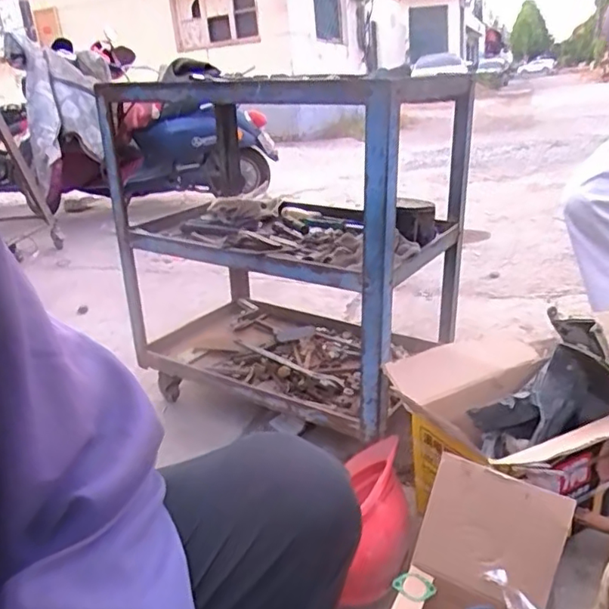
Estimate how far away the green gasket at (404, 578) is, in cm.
70.8
